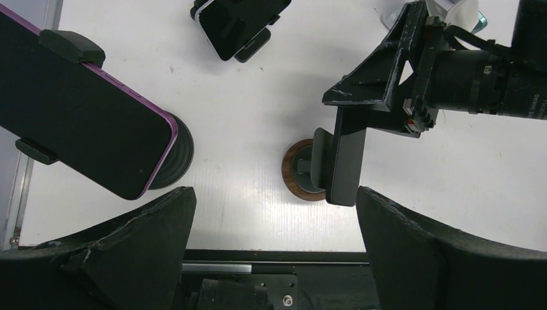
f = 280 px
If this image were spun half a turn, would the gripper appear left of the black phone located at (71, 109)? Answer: Yes.
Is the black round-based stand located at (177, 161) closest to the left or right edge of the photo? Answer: Left.
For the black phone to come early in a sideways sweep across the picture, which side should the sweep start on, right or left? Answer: Left.
